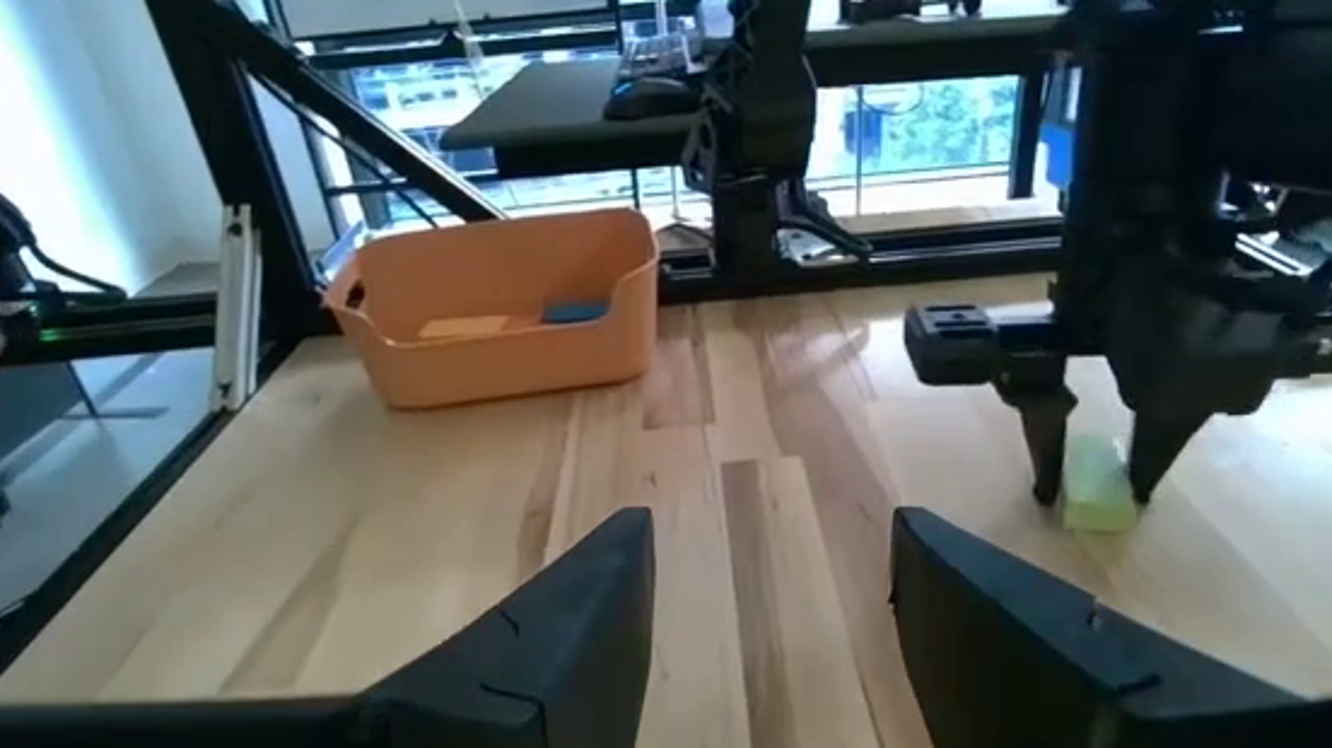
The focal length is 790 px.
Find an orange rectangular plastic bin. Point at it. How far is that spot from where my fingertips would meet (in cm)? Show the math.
Where the fingertips would meet: at (783, 538), depth ≈ 10.9 cm
Orange rectangular plastic bin: at (464, 281), depth ≈ 56.8 cm
Forward = object depth − fingertip depth = 56.8 − 10.9 = 45.9 cm
Right of the fingertips ≈ -18.6 cm
Down from the fingertips ≈ -10.8 cm
Straight-line distance = √(forward² + right² + down²) = √(45.9² + (-18.6)² + (-10.8)²) = 50.7 cm
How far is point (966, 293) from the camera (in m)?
0.594
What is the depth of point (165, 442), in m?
0.485
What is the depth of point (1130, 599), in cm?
32.1
